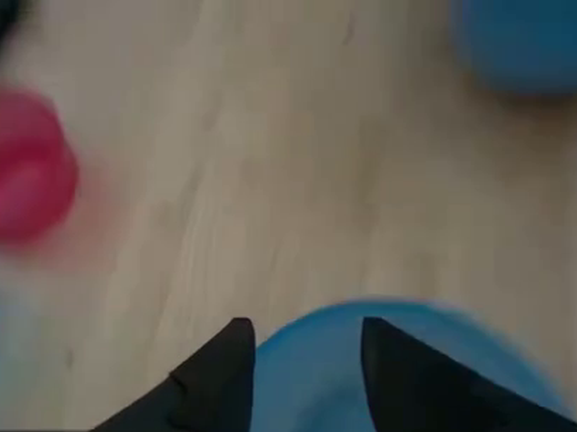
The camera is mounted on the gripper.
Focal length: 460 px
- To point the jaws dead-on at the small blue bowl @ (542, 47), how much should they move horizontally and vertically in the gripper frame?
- To line the gripper up with the small blue bowl @ (542, 47) in its own frame, it should move 157 mm to the right and 83 mm up.
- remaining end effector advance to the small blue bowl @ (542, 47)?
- Looks like 213 mm.
